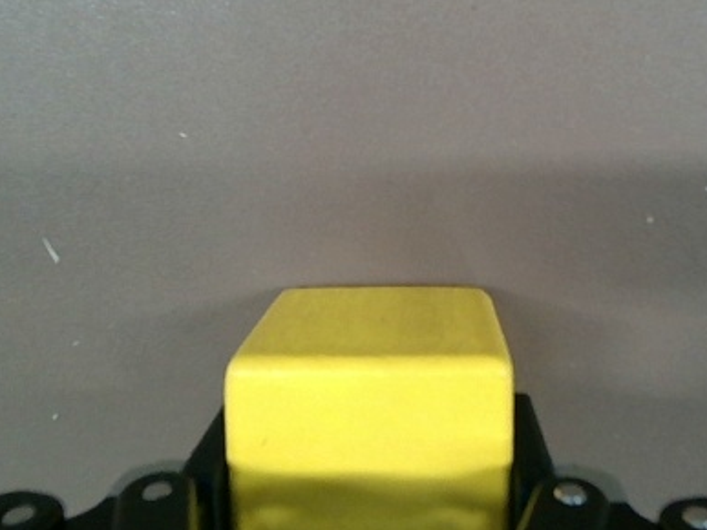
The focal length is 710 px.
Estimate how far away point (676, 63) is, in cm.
16.2
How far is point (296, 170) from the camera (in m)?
0.167
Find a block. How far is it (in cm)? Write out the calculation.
Location: (368, 395)
Endpoints: (229, 448), (510, 448)
Size in pixels = 510 - 229 = 281 px
Physical size ≈ 4.8 cm
Distance from the camera = focal length · physical size / size in pixels = 710 · 4.8 / 281 = 12.1 cm
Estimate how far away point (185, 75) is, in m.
0.164
